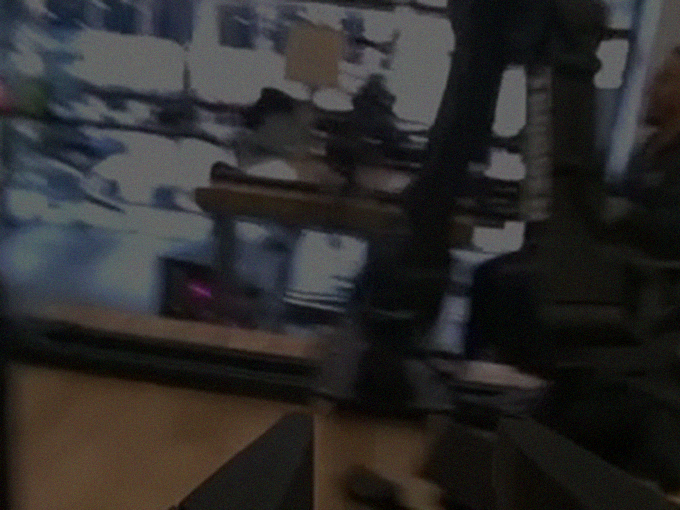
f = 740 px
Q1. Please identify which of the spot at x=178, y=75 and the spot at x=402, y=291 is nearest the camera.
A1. The spot at x=402, y=291.

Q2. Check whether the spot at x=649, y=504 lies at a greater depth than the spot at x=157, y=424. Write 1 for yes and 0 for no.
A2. 0

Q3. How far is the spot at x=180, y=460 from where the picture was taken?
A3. ~55.9 centimetres.

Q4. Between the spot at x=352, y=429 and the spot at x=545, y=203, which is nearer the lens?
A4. The spot at x=545, y=203.

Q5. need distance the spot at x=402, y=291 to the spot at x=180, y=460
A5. ~24.0 centimetres.

